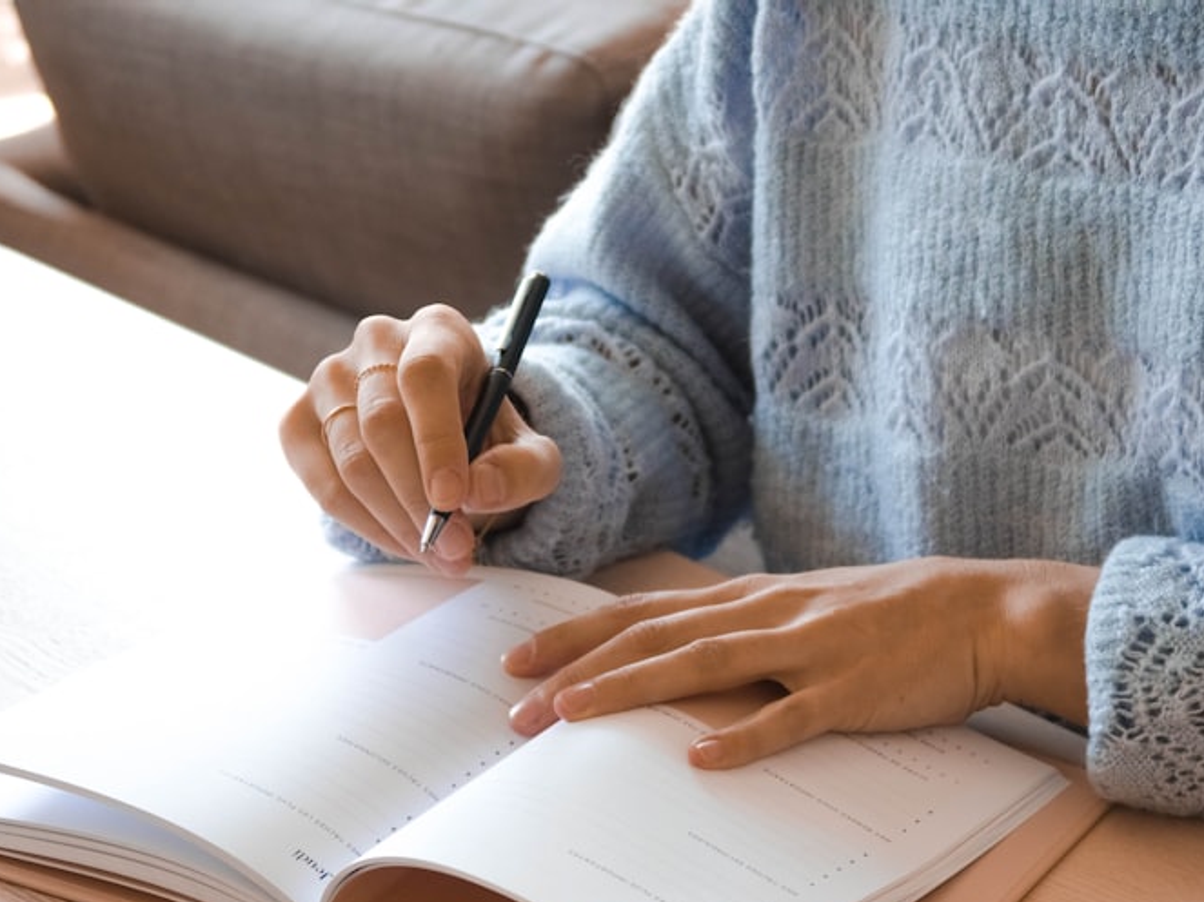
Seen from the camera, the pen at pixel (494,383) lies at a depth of 90.1 cm.
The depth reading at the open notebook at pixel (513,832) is 73.8 cm.
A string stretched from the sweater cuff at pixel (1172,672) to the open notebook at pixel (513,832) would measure 19.1 cm.
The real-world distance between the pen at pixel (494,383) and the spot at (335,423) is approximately 5.2 cm.
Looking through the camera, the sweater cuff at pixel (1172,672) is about 78.6 cm away.
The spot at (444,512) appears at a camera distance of 86.3 cm.
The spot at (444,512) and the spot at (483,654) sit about 4.7 cm from each other.
